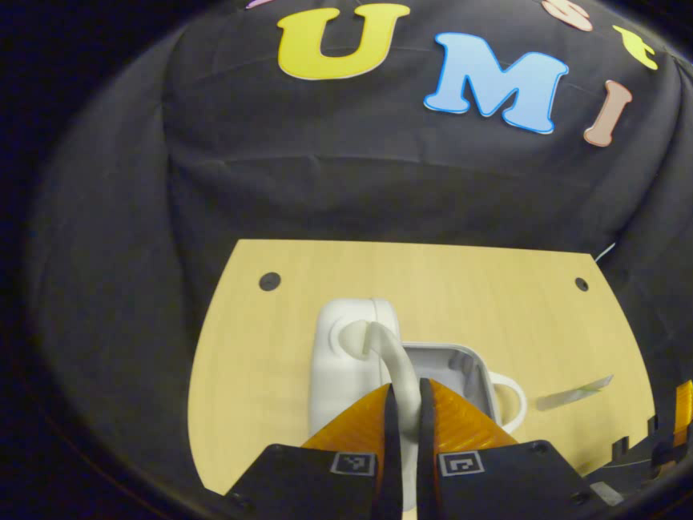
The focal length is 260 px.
Prompt: Find the distance between the spot at (288, 376) and the camera. In cm, please. No need to be exact. Spell it out.
Response: fifty-one centimetres

Prompt: Find the distance between the wooden table @ (442, 295) and the camera. In cm, please. No need to be exact. Spell it out.
Response: sixty-seven centimetres

Prompt: Find the distance between the spot at (413, 413) and the camera. In cm, please. No need to be exact. Spell it out.
Response: ten centimetres

Prompt: Find the distance between the spot at (268, 126) and the camera. In cm, please. No need to be exact. Spell it out.
Response: seventy-five centimetres

Prompt: Find the distance between the spot at (250, 335) and the camera. In cm, please. No need to be exact. Spell it out.
Response: fifty-eight centimetres

Prompt: Find the distance between the spot at (338, 202) and the camera. In cm, please. No need to be exact. Spell it out.
Response: ninety-five centimetres

